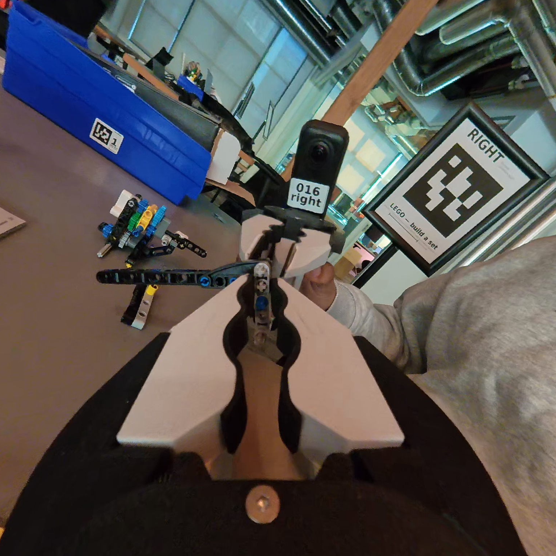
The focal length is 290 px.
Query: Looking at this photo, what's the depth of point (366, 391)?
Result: 2.9 in, roughly.
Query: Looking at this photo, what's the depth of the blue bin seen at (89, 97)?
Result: 16.5 in, roughly.
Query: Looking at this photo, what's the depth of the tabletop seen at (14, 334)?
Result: 6.1 in, roughly.
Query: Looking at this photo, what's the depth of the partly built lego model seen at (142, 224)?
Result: 10.6 in, roughly.
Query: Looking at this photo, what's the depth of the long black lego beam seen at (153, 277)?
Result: 6.6 in, roughly.
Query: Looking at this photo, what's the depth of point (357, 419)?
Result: 2.6 in, roughly.
